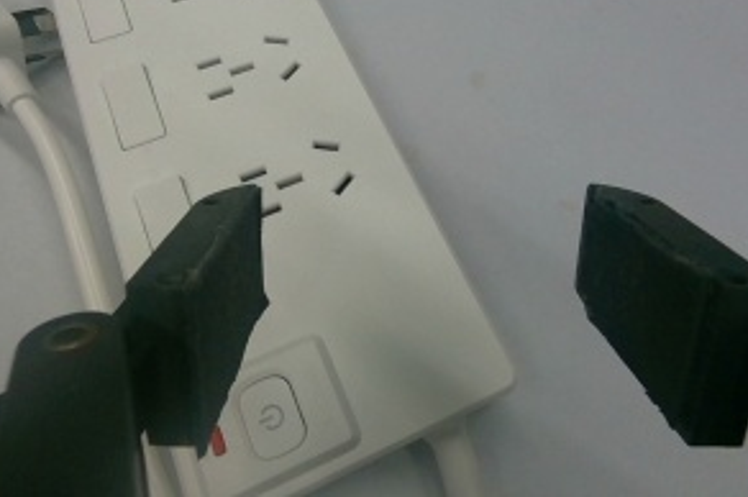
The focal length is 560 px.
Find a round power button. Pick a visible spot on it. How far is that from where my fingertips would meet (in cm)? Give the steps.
Where the fingertips would meet: at (414, 221), depth ≈ 11.2 cm
Round power button: at (270, 418), depth ≈ 13.5 cm
Forward = object depth − fingertip depth = 13.5 − 11.2 = 2.3 cm
Right of the fingertips ≈ -3.3 cm
Down from the fingertips ≈ 5.0 cm
Total distance = √(forward² + right² + down²) = √(2.3² + (-3.3)² + 5.0²) = 6.4 cm
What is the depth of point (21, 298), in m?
0.169
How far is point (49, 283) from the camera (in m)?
0.172
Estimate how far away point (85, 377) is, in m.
0.061
